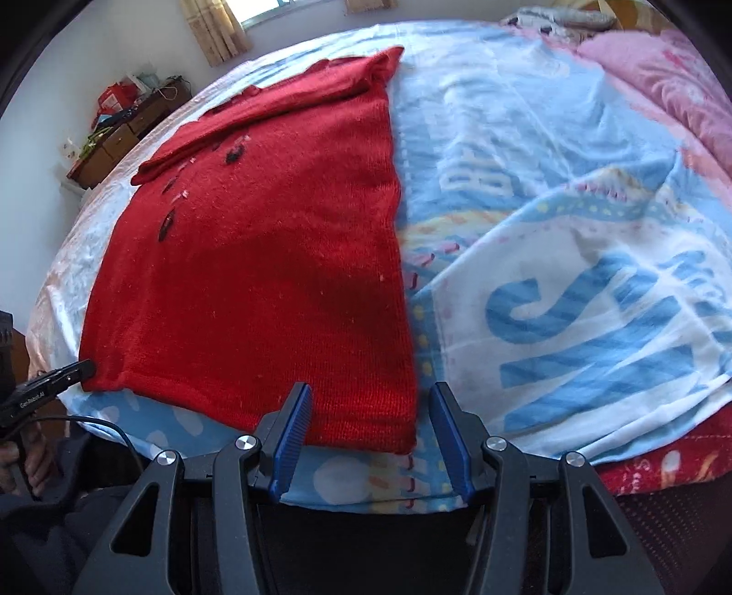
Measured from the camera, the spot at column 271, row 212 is 16.2 centimeters away.
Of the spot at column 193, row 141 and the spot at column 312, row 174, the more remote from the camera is the spot at column 193, row 141.
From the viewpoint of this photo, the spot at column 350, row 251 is 13.9 centimeters away.
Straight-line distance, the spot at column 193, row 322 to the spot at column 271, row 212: 8.6 centimeters.
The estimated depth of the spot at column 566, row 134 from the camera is 14.3 centimeters.
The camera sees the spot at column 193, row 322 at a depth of 15.5 centimeters.
